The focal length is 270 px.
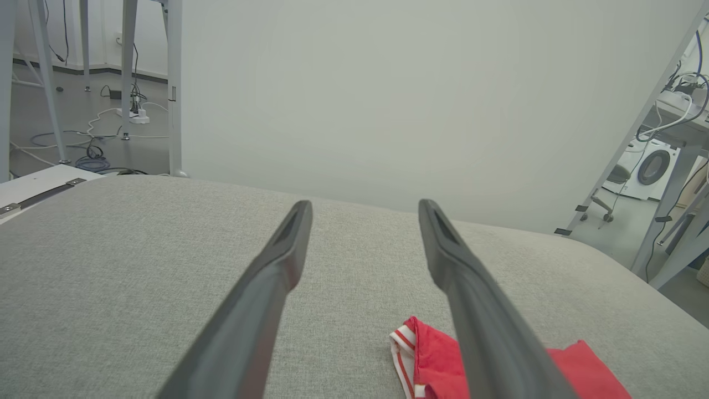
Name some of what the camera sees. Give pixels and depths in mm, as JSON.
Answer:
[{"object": "garment", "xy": [432, 358], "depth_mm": 225}]

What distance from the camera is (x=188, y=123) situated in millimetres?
660

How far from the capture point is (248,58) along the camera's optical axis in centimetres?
60.3

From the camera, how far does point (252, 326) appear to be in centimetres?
6.1

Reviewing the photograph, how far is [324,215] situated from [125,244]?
10.01 inches

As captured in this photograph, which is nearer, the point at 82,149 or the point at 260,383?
the point at 260,383

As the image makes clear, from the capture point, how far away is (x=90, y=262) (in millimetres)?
262

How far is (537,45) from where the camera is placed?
62.3 centimetres

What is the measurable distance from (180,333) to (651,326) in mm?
621

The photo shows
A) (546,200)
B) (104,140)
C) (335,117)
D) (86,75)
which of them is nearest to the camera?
(335,117)

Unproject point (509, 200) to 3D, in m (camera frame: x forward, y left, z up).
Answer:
(0.815, -0.470, -0.034)

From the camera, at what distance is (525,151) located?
0.75 metres

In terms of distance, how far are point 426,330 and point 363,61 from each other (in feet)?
1.87

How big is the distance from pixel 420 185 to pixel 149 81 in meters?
2.87

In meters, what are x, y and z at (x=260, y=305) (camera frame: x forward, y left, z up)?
(0.065, 0.023, -0.028)

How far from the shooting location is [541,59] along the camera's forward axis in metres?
0.64

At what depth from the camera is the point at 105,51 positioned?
243.7cm

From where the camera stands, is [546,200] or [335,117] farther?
[546,200]
